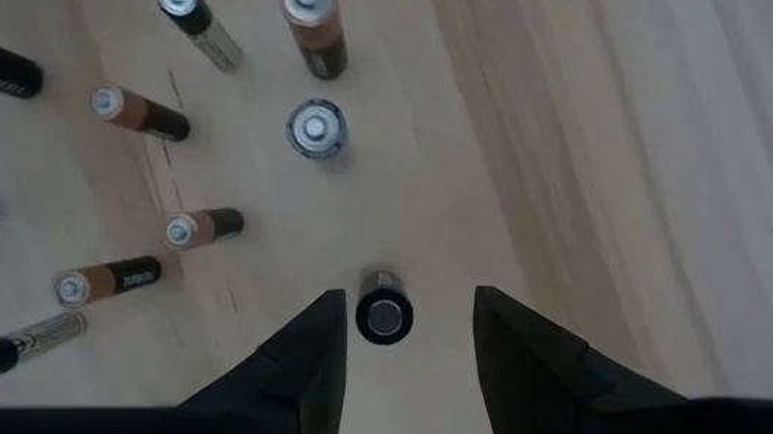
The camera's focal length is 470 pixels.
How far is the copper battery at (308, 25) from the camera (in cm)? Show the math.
Physical size ≈ 1.2 cm
Edges: (291, 28), (340, 20)
Apparent size = √((340 - 291)² + (28 - 20)²) = 50 px
Depth = focal length × physical size / apparent size = 470 × 1.2 / 50 = 11.3 cm
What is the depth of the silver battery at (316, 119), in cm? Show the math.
Physical size ≈ 1.4 cm
Edges: (316, 99), (316, 158)
Apparent size = 158 - 99 = 59 px
Depth = focal length × physical size / apparent size = 470 × 1.4 / 59 = 11.2 cm
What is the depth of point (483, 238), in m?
0.16
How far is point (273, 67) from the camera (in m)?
0.16
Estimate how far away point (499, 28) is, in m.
0.15
